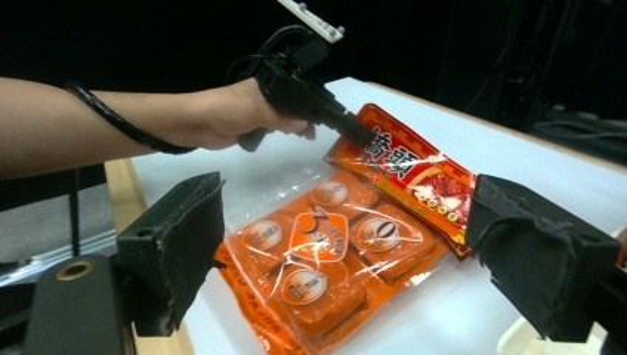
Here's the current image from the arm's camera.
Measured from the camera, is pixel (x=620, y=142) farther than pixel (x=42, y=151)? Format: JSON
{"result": true}
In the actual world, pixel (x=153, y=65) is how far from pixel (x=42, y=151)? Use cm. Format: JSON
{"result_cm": 96.5}
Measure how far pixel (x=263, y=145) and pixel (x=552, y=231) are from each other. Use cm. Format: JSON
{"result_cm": 46.3}
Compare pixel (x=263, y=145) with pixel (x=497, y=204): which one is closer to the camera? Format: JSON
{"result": "pixel (x=497, y=204)"}
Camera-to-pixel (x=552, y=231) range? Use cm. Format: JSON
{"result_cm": 6.6}
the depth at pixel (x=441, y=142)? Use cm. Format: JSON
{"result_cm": 47.9}
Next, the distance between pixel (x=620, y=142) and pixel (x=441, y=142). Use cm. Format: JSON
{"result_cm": 173.4}
